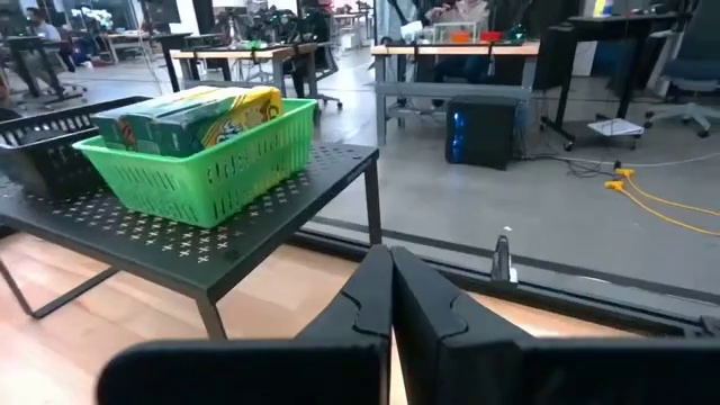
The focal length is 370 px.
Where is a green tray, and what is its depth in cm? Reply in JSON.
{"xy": [194, 189], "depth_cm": 22.8}
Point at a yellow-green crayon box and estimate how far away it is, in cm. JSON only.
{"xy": [191, 129], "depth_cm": 22.5}
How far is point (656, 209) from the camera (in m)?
2.136
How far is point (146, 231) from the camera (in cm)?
24.9
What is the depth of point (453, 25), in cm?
291.3
